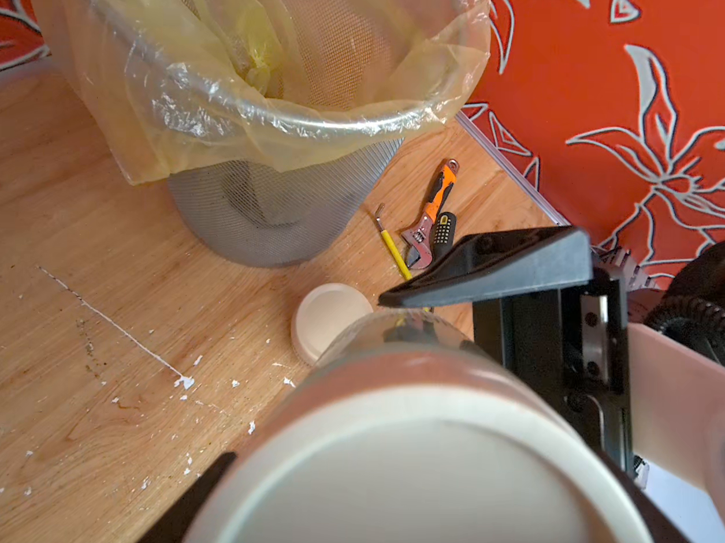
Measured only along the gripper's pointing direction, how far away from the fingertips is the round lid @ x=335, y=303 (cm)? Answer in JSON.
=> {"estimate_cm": 26.7}
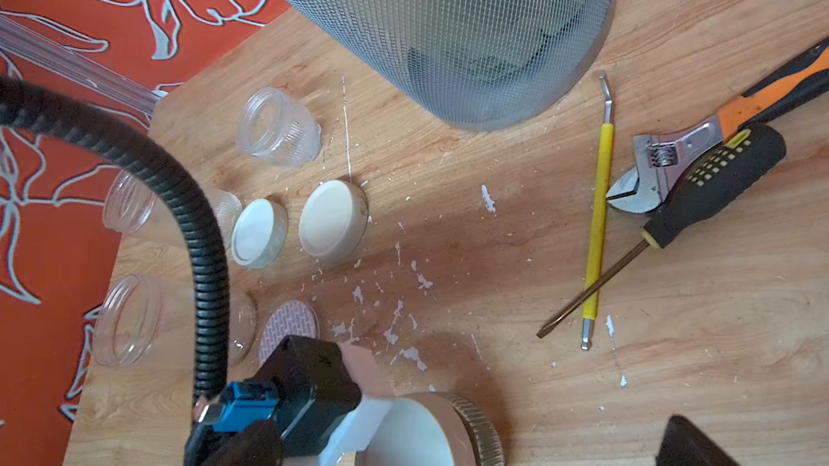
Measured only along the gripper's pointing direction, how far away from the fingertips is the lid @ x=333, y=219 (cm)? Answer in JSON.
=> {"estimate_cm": 31.3}
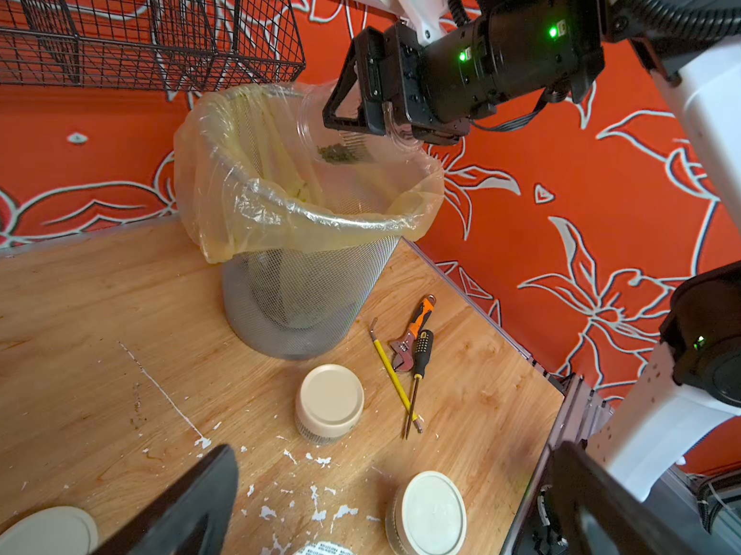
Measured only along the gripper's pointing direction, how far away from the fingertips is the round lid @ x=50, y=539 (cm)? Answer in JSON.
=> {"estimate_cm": 9.4}
